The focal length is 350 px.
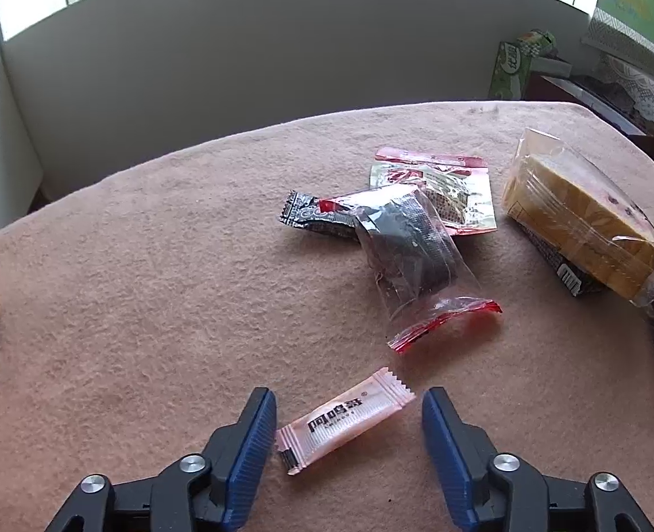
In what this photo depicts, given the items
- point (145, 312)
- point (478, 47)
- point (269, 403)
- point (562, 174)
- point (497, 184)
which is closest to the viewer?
point (269, 403)

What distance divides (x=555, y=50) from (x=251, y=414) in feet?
3.51

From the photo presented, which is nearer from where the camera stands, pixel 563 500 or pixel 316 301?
pixel 563 500

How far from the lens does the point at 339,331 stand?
14.4cm

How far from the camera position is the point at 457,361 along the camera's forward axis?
13.1 cm

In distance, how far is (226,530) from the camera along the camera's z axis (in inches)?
2.30

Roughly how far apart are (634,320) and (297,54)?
0.70 meters

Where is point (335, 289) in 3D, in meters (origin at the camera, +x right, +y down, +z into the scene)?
(0.004, 0.011, 0.159)

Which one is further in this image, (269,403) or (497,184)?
(497,184)

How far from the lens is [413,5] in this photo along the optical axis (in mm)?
606

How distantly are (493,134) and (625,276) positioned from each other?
20.0 centimetres

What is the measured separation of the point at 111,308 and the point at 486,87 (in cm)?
100.6

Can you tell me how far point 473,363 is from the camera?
0.425ft

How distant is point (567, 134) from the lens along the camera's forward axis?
0.30 m

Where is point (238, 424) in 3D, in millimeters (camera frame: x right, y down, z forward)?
(-26, 45, 93)

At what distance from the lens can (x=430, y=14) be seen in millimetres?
631

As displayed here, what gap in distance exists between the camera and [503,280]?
16.0cm

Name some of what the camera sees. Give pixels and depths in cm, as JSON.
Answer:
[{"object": "pink candy packet", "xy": [345, 428], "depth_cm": 10.8}, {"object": "pink tablecloth", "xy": [155, 296], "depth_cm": 15.8}, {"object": "black sachet", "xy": [308, 213], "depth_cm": 18.0}, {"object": "red-and-white pouch", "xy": [442, 187], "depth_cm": 19.3}]
